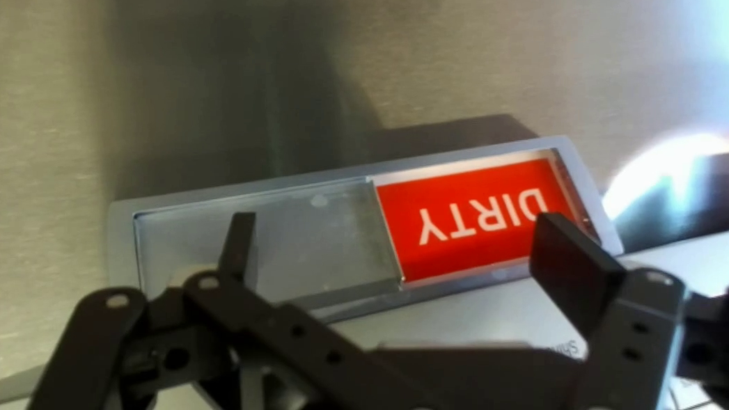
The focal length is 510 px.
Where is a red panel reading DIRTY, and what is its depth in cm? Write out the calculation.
Position in the image: (461, 216)
Opposite edges: (468, 172), (487, 265)
Size in pixels = sqrt((487 - 468)^2 + (265 - 172)^2) = 95 px
Real size: about 3.5 cm
Depth = focal length * real size / size in pixels = 510 * 3.5 / 95 = 18.8 cm
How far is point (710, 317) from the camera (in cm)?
11.1
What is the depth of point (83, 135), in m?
0.185
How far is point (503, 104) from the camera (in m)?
0.221
